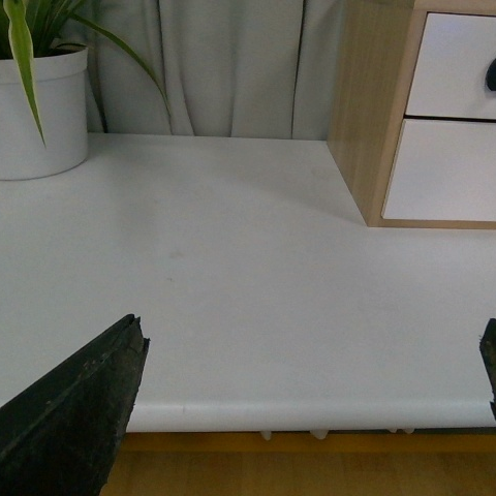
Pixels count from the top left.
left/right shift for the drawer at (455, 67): right: 5.7 inches
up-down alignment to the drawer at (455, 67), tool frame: up: 1.2 inches
